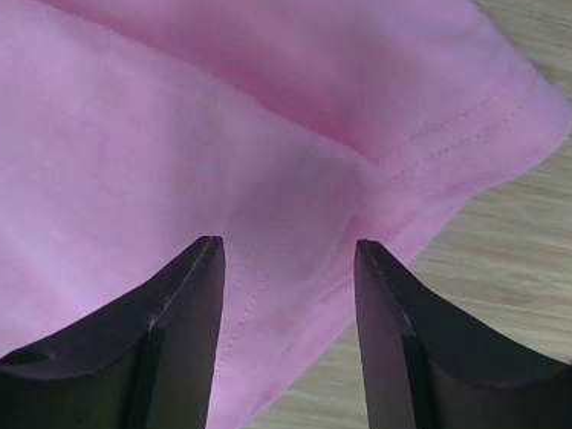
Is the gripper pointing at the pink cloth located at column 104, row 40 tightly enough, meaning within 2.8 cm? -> no
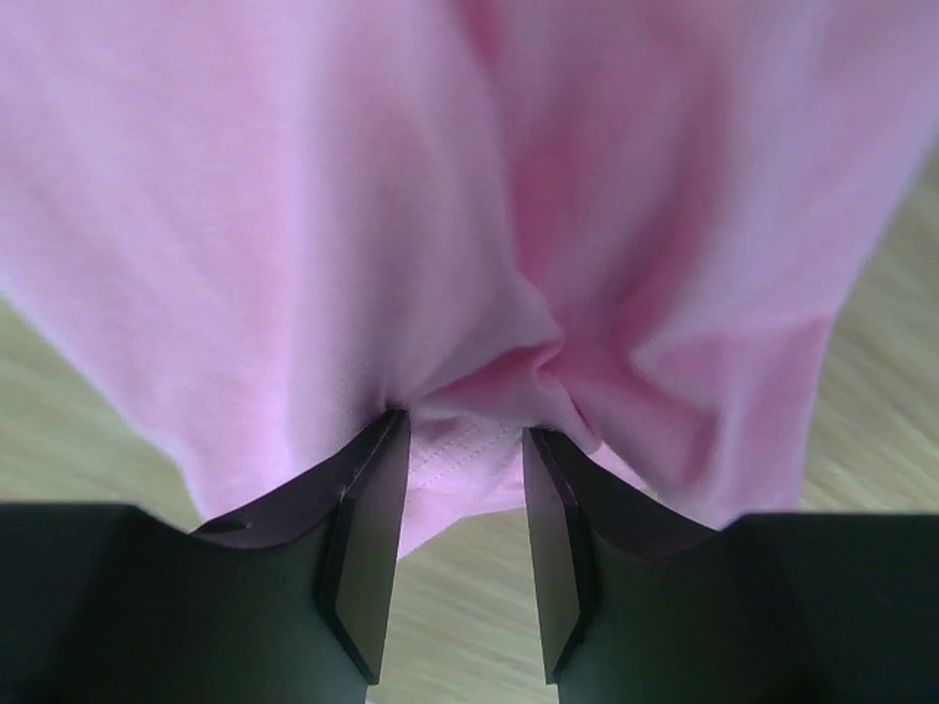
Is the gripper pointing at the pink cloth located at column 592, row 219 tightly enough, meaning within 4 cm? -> no
